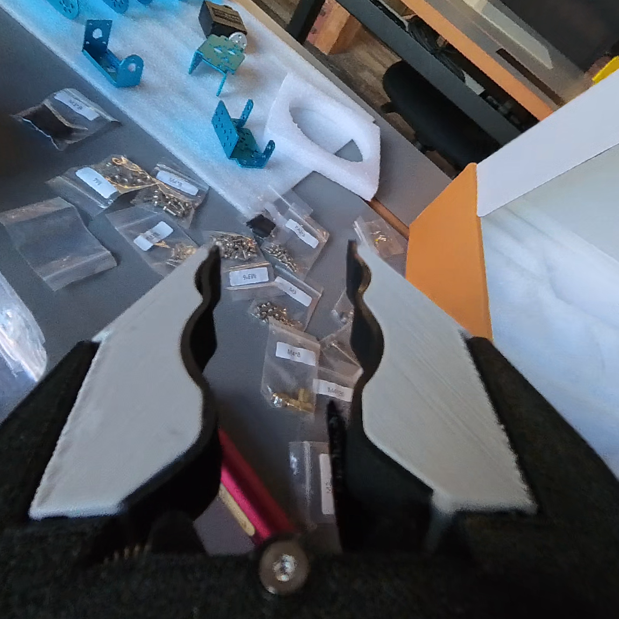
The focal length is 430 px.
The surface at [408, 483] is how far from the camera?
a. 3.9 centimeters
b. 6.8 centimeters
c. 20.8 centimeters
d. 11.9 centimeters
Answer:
b. 6.8 centimeters
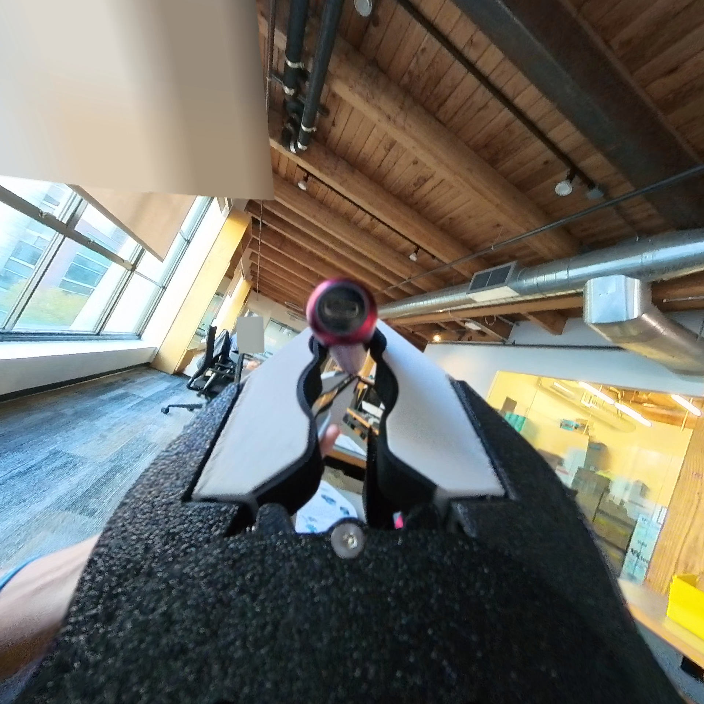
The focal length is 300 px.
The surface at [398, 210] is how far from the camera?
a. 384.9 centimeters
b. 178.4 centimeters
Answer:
a. 384.9 centimeters
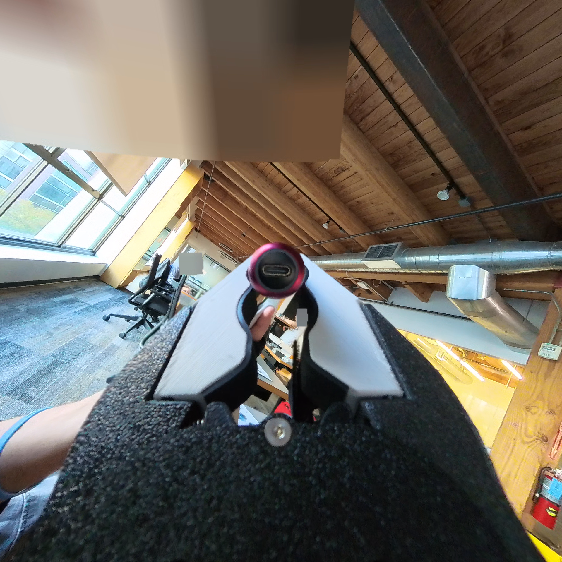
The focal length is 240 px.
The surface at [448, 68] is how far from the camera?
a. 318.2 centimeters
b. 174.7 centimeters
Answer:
b. 174.7 centimeters
